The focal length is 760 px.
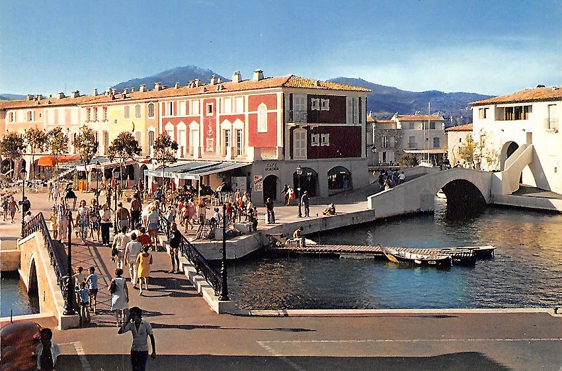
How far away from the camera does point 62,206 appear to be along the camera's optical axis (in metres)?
21.9

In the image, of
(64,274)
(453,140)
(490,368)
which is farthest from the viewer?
(453,140)

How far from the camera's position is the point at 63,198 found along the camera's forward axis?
93.1 feet

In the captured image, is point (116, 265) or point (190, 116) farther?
point (190, 116)

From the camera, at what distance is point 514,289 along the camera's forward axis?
1933cm

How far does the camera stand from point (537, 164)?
133 feet

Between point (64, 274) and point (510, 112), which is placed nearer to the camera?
point (64, 274)

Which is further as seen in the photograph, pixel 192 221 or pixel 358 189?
pixel 358 189

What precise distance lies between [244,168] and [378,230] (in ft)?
20.5

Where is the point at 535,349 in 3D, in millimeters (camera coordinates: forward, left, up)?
(10336, -3476, -2242)

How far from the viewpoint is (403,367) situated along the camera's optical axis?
9.44 m

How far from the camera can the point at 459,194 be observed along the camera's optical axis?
4056cm

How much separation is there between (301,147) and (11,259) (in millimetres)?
15141

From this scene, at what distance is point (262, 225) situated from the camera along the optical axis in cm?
2584

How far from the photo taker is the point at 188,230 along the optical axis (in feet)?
77.7

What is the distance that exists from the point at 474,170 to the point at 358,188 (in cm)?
693

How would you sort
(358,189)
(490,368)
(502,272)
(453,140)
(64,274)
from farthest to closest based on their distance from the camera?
(453,140), (358,189), (502,272), (64,274), (490,368)

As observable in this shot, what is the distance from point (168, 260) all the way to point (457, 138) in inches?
1742

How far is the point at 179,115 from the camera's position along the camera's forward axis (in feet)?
125

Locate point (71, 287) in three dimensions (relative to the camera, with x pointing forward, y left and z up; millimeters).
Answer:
(11180, 3104, -1506)

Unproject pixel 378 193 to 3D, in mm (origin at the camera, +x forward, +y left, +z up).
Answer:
(32719, -4221, -343)

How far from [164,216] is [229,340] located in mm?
12094

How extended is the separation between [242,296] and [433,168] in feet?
79.4
